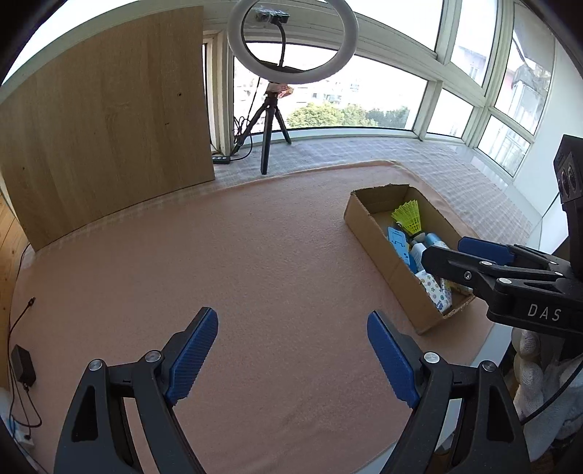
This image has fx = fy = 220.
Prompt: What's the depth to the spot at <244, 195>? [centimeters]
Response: Somewhere near 44 centimeters.

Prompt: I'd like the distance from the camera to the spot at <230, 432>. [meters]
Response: The spot at <230, 432> sits about 0.18 meters away.

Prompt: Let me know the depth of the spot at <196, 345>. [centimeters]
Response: I'd estimate 8 centimeters.

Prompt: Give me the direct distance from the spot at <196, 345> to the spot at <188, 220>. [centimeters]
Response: My estimate is 35 centimeters.

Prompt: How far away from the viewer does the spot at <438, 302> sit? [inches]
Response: About 11 inches.

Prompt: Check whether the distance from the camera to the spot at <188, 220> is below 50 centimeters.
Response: yes

